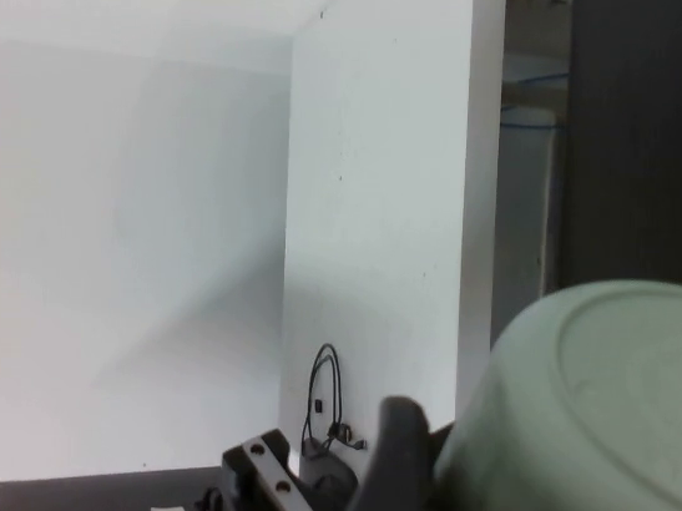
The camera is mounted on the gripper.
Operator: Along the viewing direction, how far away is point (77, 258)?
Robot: 112.8 centimeters
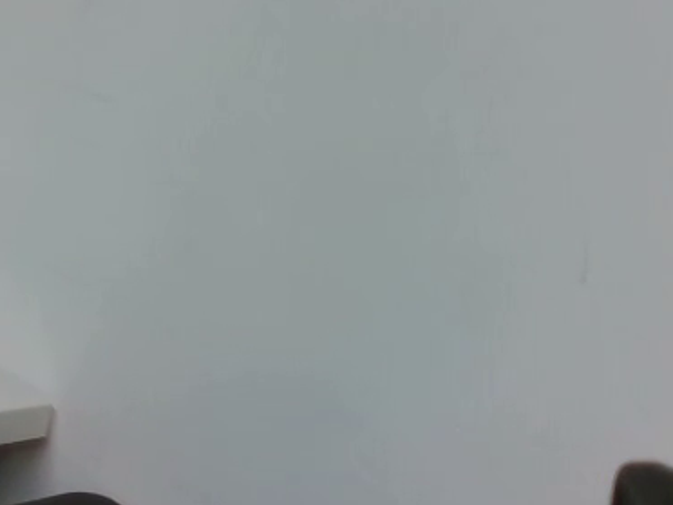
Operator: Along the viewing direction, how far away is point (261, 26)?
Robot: 74.0 centimeters
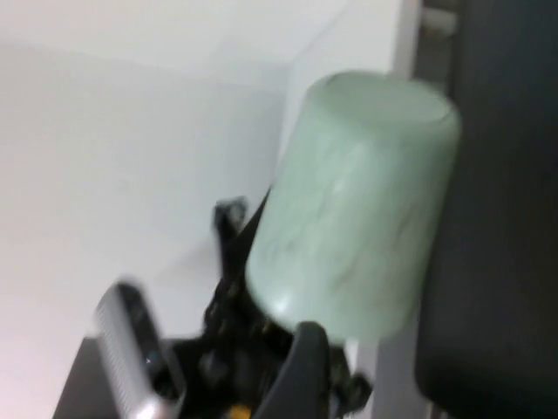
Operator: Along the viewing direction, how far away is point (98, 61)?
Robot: 124.1 centimeters
